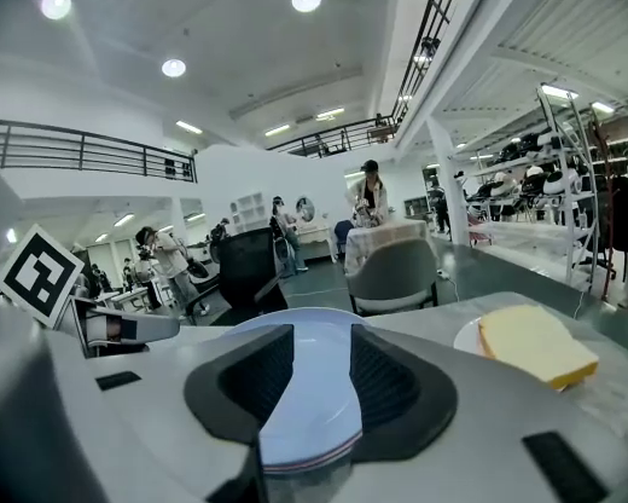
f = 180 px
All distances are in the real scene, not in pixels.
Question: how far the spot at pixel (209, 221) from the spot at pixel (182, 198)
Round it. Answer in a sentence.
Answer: The distance separating the spot at pixel (209, 221) and the spot at pixel (182, 198) is roughly 86 cm.

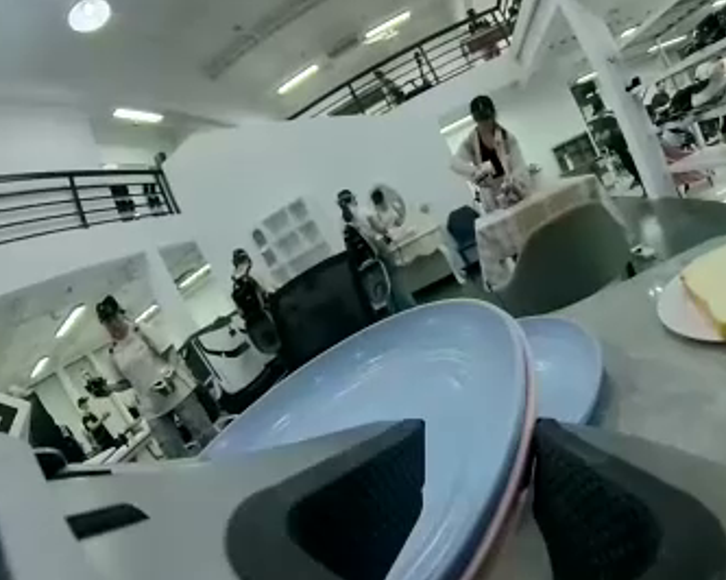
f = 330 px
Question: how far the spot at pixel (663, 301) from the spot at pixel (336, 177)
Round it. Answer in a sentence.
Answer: The distance separating the spot at pixel (663, 301) and the spot at pixel (336, 177) is roughly 396 cm.

